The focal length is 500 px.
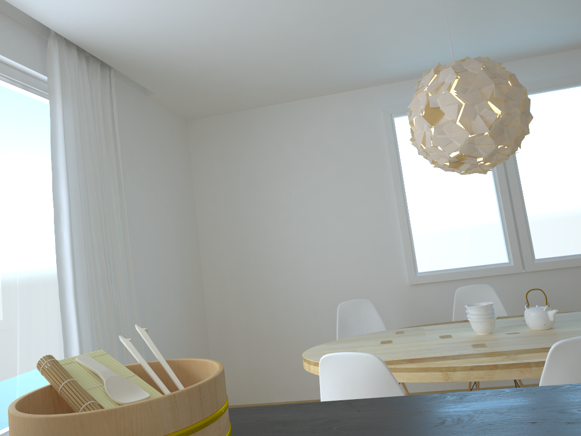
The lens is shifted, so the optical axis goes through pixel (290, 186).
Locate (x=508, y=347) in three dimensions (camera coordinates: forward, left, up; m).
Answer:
(2.36, -1.02, -0.76)

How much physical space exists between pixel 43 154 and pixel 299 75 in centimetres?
204

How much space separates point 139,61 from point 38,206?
121 cm

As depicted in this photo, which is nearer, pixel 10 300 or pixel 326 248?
pixel 10 300

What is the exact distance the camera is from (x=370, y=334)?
3167 mm

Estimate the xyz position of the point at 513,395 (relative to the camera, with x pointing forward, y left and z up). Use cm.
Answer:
(100, -45, -42)

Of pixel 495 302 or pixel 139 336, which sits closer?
pixel 139 336

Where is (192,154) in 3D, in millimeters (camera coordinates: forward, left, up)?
(4902, 955, 314)

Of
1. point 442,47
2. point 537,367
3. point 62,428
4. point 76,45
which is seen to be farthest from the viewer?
point 442,47

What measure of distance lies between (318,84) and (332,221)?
1.23 m

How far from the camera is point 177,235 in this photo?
170 inches

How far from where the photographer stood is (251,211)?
472 cm

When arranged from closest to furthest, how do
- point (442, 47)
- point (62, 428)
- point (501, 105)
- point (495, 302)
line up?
point (62, 428) < point (501, 105) < point (495, 302) < point (442, 47)

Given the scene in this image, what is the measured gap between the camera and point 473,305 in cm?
283

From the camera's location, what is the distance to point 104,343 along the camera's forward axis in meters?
2.87

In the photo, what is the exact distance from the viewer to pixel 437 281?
432cm

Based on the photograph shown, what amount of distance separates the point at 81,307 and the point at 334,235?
236cm

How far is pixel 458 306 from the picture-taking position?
360cm

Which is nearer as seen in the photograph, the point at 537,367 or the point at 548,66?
the point at 537,367

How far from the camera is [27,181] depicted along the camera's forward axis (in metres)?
2.74

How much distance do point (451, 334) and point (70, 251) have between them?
2.17 metres

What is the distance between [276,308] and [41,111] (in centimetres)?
261

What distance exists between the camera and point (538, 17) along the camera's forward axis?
3.52m
